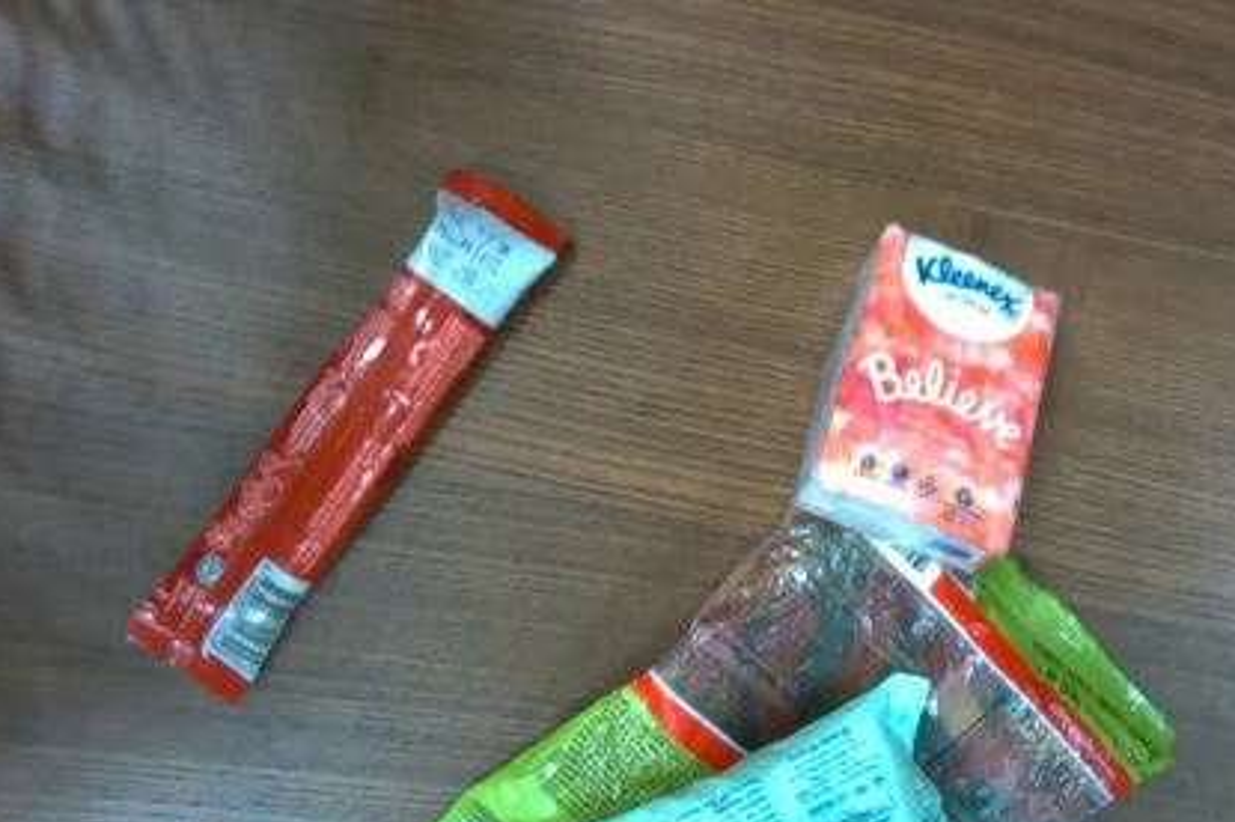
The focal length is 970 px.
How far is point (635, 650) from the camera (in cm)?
27.3
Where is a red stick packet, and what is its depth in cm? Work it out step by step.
Position in the image: (206, 623)
Opposite edges: (182, 665), (516, 197)
Span in the image = sqrt((516 - 182)^2 + (665 - 197)^2) = 575 px
Physical span: about 15.2 cm
Depth = focal length * physical span / span in the image = 970 * 15.2 / 575 = 25.6 cm
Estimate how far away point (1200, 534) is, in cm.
28.9
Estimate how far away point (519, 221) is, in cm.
24.9
